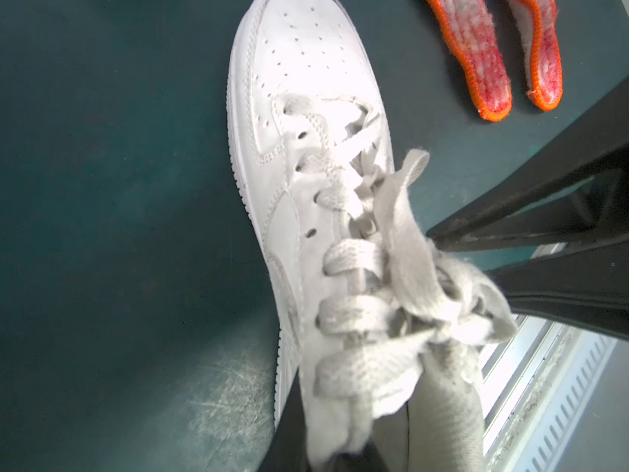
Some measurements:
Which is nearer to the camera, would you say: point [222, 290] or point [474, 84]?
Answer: Point [222, 290]
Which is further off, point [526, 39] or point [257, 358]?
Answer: Point [526, 39]
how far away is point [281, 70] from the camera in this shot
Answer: ~5.5 inches
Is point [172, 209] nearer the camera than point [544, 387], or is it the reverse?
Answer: Point [172, 209]
